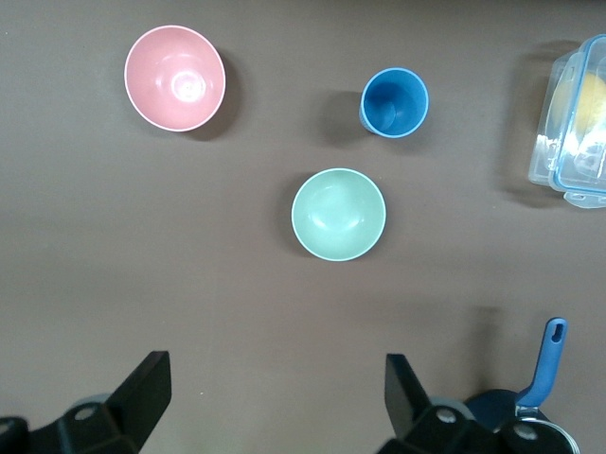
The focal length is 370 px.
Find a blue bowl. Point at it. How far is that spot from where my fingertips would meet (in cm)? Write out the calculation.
Where the fingertips would meet: at (281, 361), depth ≈ 16.4 cm
Blue bowl: at (339, 215), depth ≈ 57.3 cm
Ahead = object depth - fingertip depth = 57.3 - 16.4 = 40.9 cm
Right of the fingertips ≈ 6.4 cm
Down from the fingertips ≈ -8.1 cm
Total distance = √(ahead² + right² + down²) = √(40.9² + 6.4² + (-8.1)²) = 42.2 cm
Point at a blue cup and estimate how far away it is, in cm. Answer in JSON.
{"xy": [394, 104], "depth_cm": 54.2}
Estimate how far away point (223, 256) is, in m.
0.590
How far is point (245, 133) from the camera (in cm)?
55.6
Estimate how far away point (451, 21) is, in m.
0.529
